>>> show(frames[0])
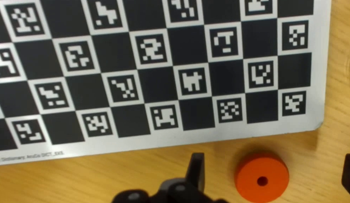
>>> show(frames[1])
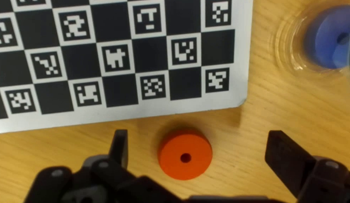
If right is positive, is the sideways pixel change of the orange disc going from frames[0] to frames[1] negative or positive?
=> Negative.
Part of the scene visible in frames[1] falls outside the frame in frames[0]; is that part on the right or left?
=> Right.
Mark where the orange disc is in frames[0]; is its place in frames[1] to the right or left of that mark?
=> Left.
